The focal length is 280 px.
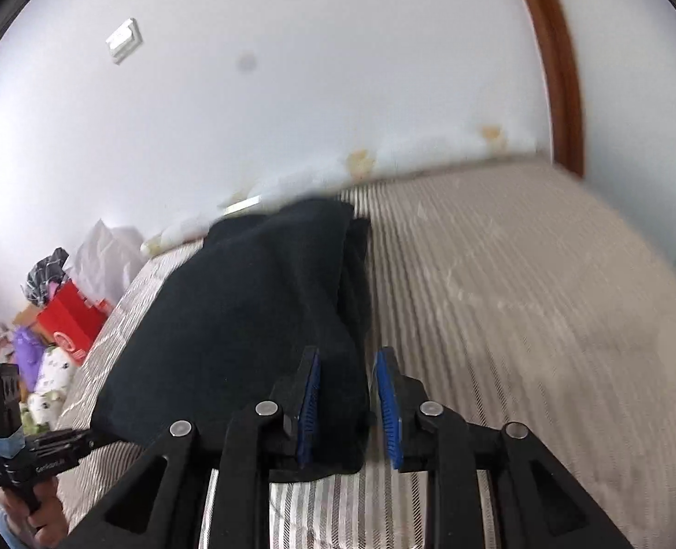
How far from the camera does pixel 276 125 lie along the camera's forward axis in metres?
0.466

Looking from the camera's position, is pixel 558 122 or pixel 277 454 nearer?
pixel 277 454

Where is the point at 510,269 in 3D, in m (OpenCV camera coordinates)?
(0.154, -0.006, 0.224)

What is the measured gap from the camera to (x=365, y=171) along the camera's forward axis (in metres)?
0.454

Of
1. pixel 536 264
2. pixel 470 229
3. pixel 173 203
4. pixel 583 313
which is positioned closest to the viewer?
pixel 583 313

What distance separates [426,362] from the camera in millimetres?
189

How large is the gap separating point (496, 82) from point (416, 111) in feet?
0.570

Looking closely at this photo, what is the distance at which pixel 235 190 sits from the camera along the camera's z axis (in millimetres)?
543

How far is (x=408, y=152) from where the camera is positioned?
435 millimetres

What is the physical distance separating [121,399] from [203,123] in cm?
51.0

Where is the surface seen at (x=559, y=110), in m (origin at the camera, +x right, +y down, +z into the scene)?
(0.421, -0.322, 0.354)

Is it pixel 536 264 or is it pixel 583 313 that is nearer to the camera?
pixel 583 313

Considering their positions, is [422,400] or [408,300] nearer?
[422,400]

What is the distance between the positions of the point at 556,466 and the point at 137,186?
2.544ft

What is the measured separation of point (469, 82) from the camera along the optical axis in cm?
38.6

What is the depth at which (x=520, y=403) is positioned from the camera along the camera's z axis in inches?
5.40

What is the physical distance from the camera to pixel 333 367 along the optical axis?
0.121m

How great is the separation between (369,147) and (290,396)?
1.563 ft

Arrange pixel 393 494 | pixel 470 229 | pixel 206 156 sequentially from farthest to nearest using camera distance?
pixel 206 156 → pixel 470 229 → pixel 393 494

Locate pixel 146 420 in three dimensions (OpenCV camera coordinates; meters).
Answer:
(-0.120, 0.089, 0.130)

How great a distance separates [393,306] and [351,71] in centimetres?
41.0

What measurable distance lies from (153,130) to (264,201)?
0.318 meters

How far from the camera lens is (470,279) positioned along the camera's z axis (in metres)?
0.235
